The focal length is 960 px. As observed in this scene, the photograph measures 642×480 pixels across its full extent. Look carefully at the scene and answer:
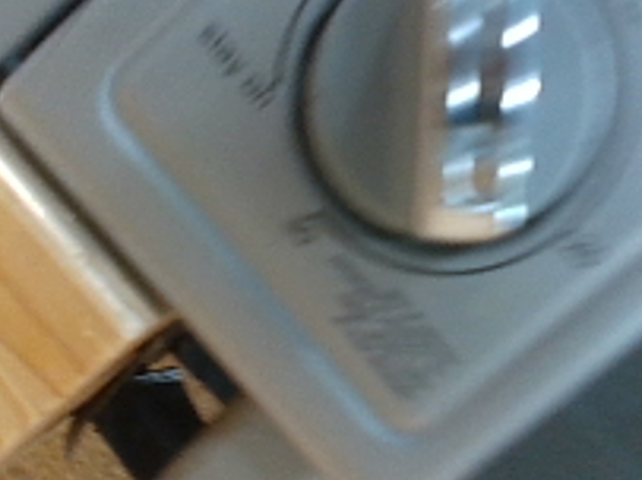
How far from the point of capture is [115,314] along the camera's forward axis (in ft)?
0.412

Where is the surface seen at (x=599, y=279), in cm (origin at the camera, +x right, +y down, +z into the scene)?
(3.4, 0.5, 11.9)

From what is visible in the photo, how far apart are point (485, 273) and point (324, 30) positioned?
36mm

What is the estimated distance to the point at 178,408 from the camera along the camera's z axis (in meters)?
0.277

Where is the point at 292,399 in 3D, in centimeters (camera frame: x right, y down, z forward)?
(-0.4, 2.0, 12.5)

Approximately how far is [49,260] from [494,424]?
0.198ft

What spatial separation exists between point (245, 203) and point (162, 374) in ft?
0.580

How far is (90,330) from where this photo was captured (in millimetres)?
126

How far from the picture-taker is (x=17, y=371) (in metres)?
0.127

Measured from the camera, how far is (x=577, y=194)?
0.118m

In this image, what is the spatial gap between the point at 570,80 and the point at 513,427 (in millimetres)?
44

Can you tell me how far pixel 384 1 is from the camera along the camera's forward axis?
11.3 cm

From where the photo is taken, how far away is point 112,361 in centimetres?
12.9

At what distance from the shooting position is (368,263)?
12.1 centimetres

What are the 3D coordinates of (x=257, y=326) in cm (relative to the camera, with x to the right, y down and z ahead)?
(-0.8, 1.1, 12.4)

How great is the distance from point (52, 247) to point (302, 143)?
0.114 ft

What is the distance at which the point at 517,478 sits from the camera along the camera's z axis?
50.5 centimetres

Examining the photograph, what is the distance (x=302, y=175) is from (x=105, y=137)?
25 mm
